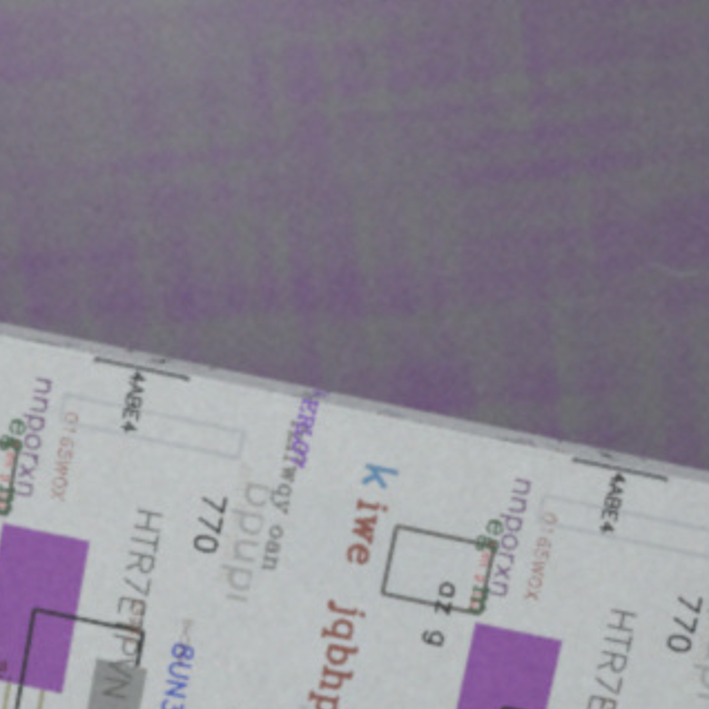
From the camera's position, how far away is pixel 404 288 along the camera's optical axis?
20.1 centimetres

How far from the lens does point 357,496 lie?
178 millimetres

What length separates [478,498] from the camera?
0.581 feet

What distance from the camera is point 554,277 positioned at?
0.653 feet

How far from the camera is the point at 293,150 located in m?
0.201

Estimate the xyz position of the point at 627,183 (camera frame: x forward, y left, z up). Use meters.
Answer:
(0.198, -0.045, 0.028)

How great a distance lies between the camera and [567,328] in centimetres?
19.9

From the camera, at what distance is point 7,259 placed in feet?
0.671

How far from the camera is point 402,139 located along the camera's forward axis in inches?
7.87

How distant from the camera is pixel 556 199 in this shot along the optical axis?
0.199 m
